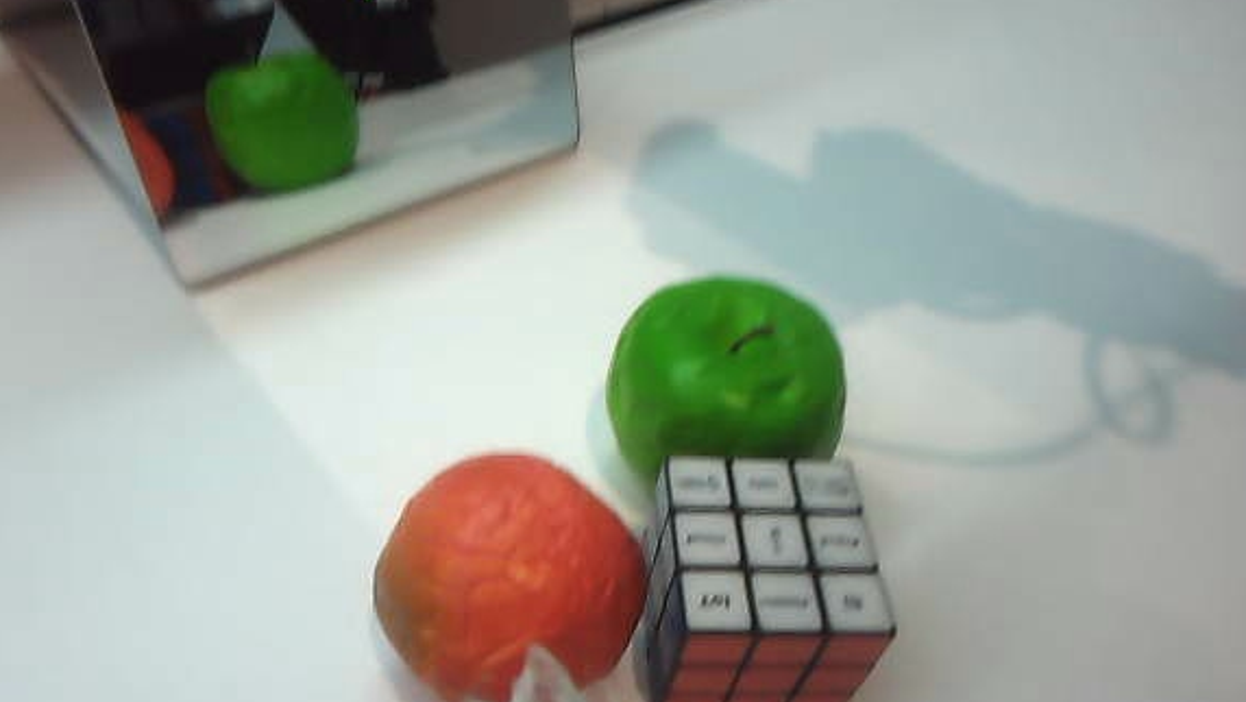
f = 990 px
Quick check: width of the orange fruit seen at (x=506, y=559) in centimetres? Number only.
6.8

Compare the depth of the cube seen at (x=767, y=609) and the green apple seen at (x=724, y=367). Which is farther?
green apple

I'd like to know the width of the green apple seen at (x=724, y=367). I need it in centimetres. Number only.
7.4

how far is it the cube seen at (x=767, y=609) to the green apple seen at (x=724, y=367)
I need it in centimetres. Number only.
7.5

